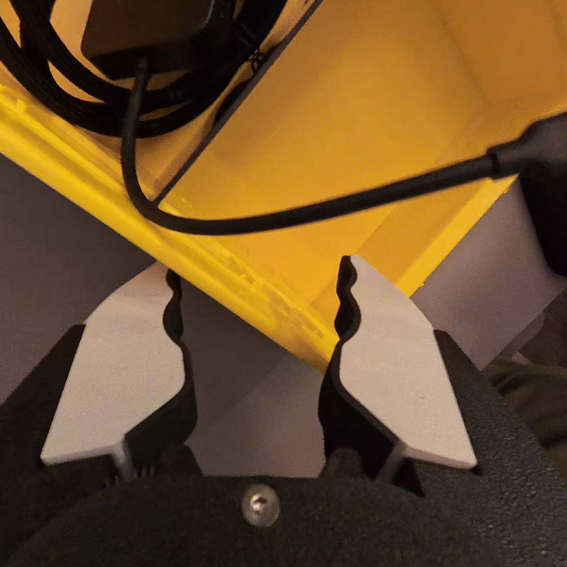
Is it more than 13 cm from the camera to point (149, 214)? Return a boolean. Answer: False
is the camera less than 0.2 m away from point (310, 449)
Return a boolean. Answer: False
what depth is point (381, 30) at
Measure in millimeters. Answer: Approximately 189 mm
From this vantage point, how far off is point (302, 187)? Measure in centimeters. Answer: Approximately 21 cm
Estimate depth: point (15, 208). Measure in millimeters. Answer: Approximately 154 mm
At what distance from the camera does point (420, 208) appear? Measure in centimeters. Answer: Approximately 22 cm
